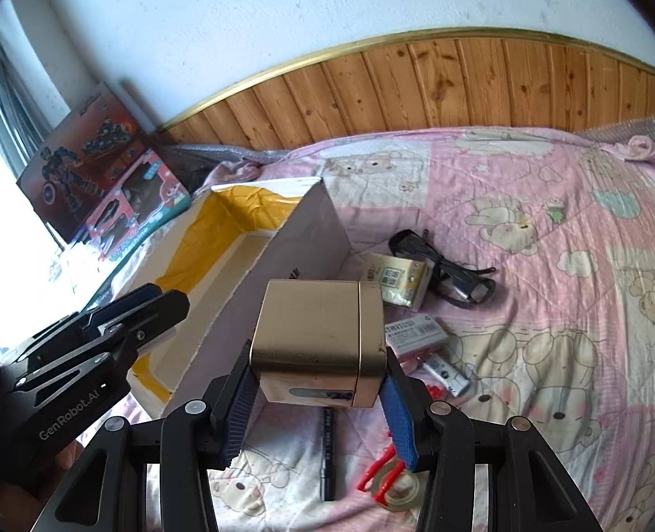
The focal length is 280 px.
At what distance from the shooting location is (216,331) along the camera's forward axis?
221 mm

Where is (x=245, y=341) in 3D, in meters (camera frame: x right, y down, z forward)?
(-0.075, 0.069, 0.248)

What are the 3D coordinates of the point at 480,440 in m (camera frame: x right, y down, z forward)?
(0.044, 0.049, 0.061)

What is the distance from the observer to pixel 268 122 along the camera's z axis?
0.633 m

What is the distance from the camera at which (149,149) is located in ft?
2.273

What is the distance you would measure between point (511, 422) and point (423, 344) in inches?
7.33

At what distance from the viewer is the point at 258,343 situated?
10.0 centimetres

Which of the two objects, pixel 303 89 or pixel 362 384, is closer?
pixel 362 384

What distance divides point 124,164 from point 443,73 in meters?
0.892

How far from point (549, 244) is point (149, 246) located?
76.0cm

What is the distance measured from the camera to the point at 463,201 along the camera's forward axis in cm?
38.6

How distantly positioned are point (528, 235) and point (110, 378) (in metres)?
0.416

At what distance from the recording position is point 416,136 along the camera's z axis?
1.731ft

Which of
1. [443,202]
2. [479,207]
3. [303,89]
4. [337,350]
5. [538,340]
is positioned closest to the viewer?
[337,350]

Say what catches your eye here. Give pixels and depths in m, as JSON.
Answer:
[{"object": "tan packet", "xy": [395, 276], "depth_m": 0.305}, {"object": "red clip", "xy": [392, 481], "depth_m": 0.176}, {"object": "gold square tin", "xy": [318, 337], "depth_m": 0.103}, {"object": "black pen", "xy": [328, 453], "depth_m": 0.222}, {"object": "pink-and-white small box", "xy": [416, 336], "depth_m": 0.250}]

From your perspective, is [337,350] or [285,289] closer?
[337,350]

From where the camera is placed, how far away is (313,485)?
210mm

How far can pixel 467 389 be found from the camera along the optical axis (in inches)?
8.90
